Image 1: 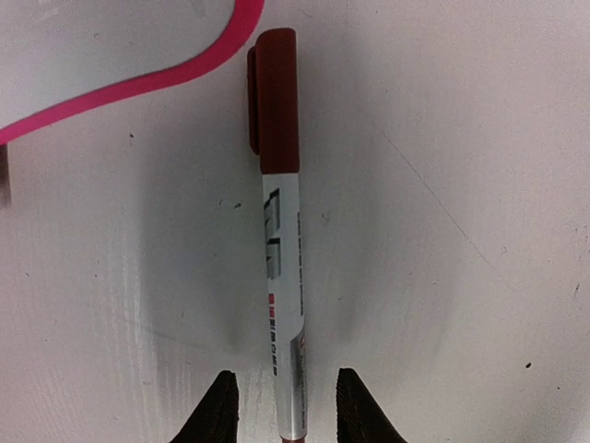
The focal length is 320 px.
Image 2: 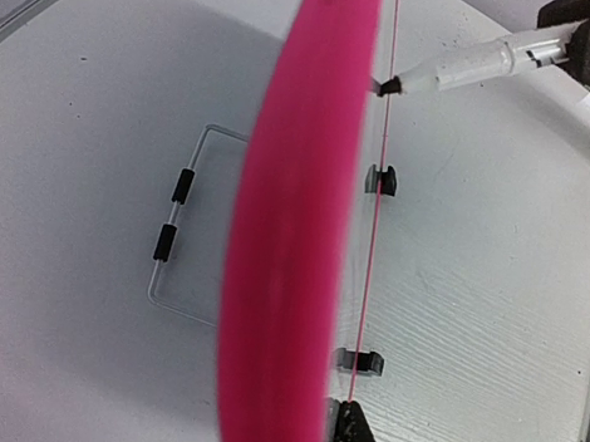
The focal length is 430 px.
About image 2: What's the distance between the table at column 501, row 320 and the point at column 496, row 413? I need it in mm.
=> ~84 millimetres
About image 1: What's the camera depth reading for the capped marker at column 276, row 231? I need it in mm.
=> ~89 millimetres
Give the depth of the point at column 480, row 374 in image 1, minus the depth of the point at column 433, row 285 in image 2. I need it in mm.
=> -232 millimetres
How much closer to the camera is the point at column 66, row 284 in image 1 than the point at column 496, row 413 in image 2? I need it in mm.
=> 205 millimetres
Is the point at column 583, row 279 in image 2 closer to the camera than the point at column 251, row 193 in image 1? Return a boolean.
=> false
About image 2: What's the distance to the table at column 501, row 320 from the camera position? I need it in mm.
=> ~344 millimetres
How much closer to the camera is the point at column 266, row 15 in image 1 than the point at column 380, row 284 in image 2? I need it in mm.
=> 245 millimetres
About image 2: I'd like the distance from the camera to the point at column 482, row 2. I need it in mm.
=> ~588 millimetres
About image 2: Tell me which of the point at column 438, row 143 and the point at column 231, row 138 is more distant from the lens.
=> the point at column 438, row 143
